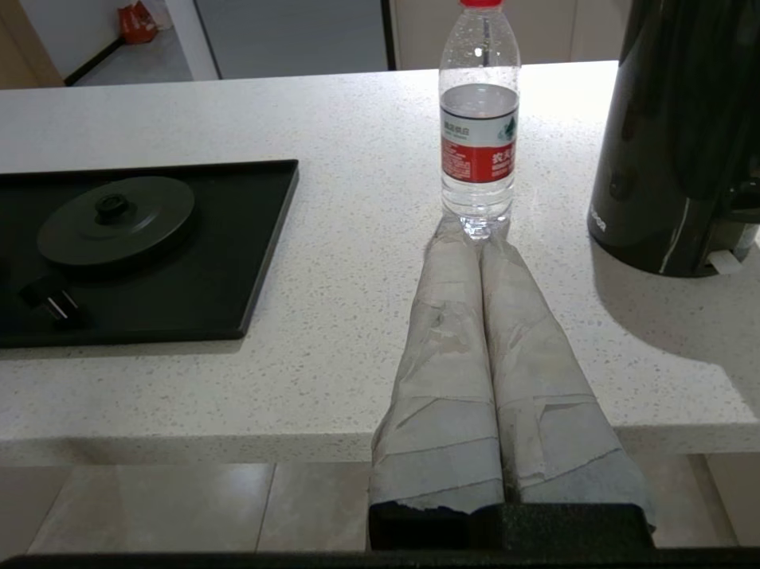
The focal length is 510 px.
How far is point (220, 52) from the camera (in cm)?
179.1
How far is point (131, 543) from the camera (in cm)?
113.8
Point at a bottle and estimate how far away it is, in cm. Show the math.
Pixel: (479, 72)
Endpoints: (441, 114), (517, 117)
Size in the image = sqrt((517 - 441)**2 + (117 - 114)**2) = 76 px
Real size ~ 5.7 cm
Distance from the camera = focal length * real size / size in the image = 510 * 5.7 / 76 = 38.2 cm
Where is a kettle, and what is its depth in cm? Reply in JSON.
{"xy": [754, 78], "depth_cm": 29.4}
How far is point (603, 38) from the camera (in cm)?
168.7
